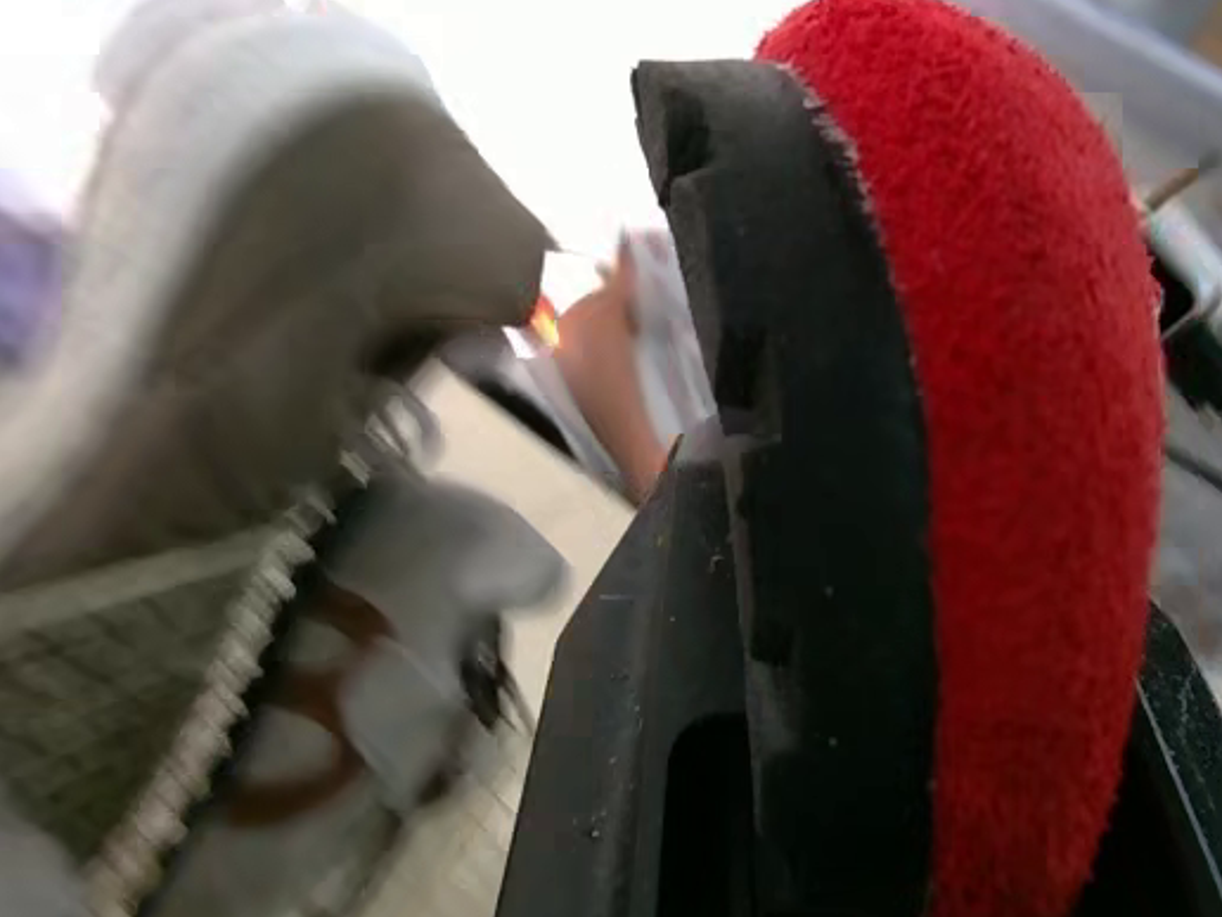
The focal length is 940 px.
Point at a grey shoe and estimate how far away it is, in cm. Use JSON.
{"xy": [294, 221], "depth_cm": 21.5}
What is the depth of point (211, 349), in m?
0.216
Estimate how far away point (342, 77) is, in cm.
22.2
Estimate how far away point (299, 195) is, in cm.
21.5
